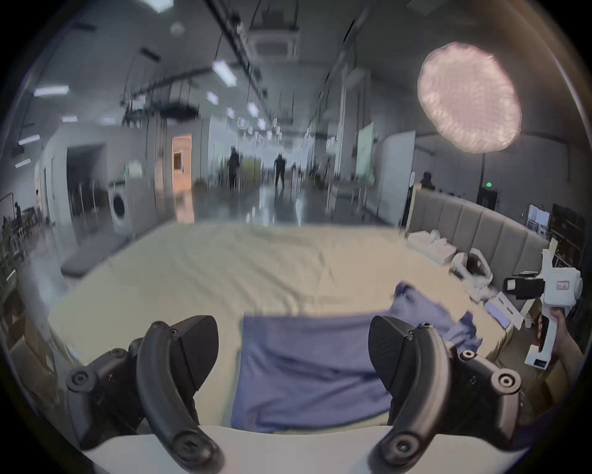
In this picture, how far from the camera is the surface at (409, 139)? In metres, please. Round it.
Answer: 2.31 metres
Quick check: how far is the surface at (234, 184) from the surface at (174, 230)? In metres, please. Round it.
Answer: 5.59 metres
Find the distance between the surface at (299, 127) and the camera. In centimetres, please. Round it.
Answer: 637 centimetres
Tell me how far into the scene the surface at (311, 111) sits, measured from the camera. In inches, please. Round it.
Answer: 239 inches
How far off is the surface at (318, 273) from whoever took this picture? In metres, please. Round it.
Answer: 0.65 metres
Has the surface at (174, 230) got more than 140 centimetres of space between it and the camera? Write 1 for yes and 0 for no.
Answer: 0
